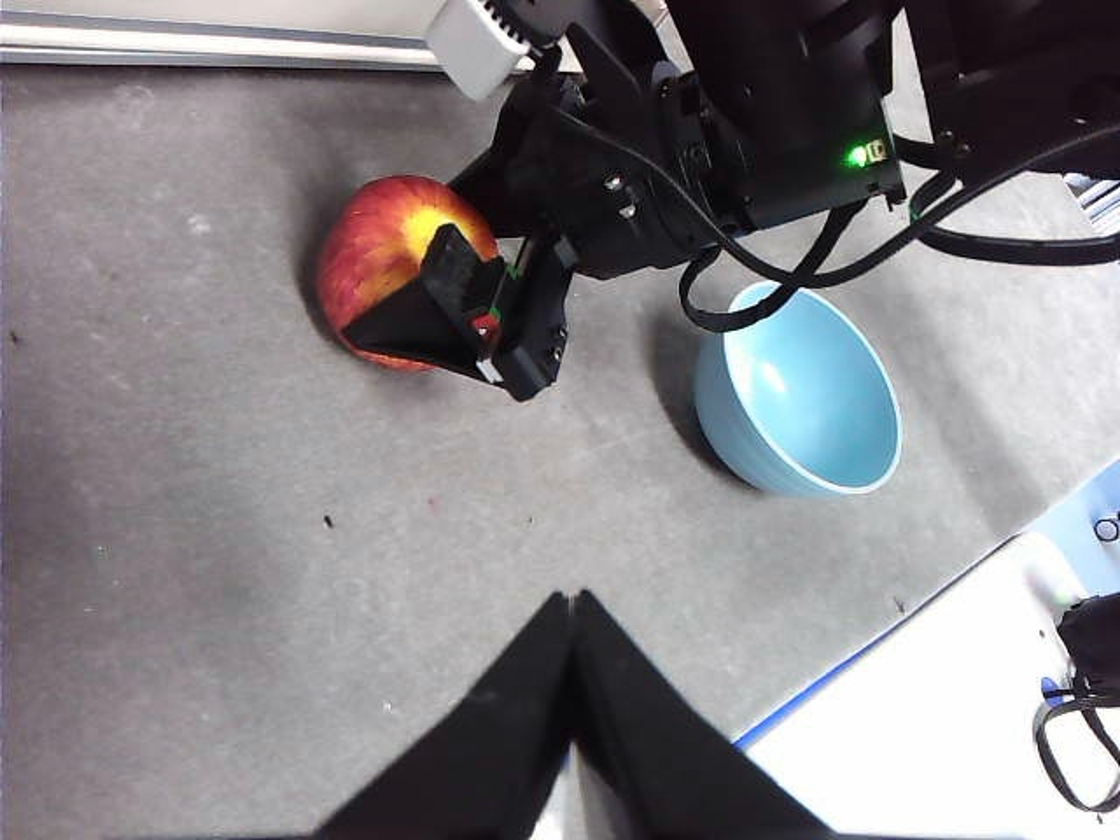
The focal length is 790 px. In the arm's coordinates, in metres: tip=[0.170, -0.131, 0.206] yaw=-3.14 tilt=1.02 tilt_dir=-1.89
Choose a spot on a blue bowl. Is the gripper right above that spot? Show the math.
Blue bowl: at (797, 392)
Spot straight below the gripper: (309, 795)
Error right in the picture ~ 0.241 m
Error up in the picture ~ 0.232 m
Picture right, in the arm's axes = (cos(yaw), sin(yaw)) = (cos(-3.14), sin(-3.14)) = (-1.000, -0.002)
Picture up, in the arm's axes = (-sin(yaw), cos(yaw)) = (0.002, -1.000)
Move = error right * picture right + error up * picture up = 0.241 * (-1.000, -0.002) + 0.232 * (0.002, -1.000) = (-0.241, -0.232) m
New position = tip + move = (0.170, -0.131) + (-0.241, -0.232) = (-0.071, -0.363) m
Length of the move = sqrt((-0.241)**2 + (-0.232)**2) = 0.335 m
Lined up (within 0.02 m)? 0.335 >= 0.02, so no
